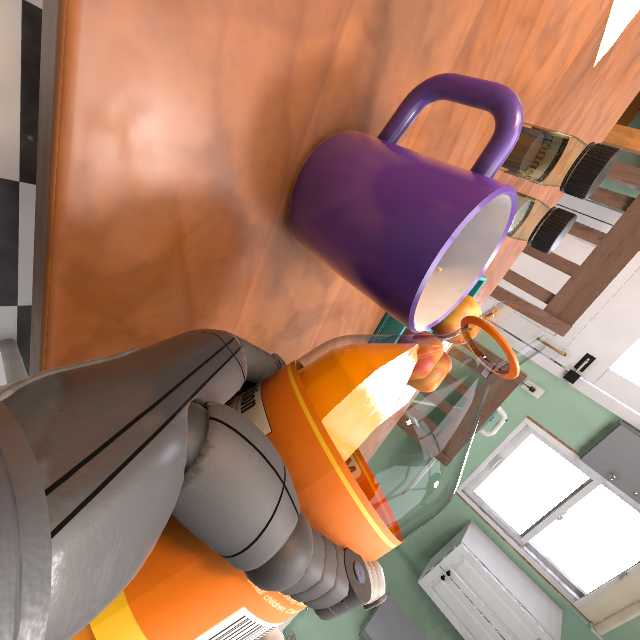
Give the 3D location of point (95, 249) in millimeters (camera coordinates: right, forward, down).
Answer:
(-92, 131, -29)

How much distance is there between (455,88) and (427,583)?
305.1 cm

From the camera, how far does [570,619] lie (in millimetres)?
2004

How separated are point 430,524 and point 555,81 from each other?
9.815 feet

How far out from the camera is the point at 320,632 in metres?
2.051

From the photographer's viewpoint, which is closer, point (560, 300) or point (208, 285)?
point (208, 285)

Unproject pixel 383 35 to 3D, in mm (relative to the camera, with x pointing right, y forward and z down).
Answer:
(32, 162, -145)

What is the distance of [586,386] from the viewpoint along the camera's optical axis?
6.114 ft

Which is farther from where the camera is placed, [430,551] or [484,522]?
[430,551]

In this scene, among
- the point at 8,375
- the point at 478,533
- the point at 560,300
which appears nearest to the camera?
the point at 8,375

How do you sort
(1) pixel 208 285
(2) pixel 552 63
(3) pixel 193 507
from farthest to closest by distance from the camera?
(2) pixel 552 63, (1) pixel 208 285, (3) pixel 193 507

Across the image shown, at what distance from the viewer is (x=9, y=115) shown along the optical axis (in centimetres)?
59.6

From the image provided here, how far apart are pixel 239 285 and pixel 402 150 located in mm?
116

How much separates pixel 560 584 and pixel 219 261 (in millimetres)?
2988

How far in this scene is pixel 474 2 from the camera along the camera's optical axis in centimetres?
19.0

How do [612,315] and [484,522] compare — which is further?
[484,522]

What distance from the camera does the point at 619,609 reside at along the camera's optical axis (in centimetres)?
183.5

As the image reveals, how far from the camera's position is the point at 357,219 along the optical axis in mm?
150

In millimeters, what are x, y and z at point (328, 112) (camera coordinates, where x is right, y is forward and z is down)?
(4, 167, -109)

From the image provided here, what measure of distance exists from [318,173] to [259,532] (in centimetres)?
15.5

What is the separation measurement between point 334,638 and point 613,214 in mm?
3042

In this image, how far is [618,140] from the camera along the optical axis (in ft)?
4.312

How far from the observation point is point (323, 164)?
0.164 meters
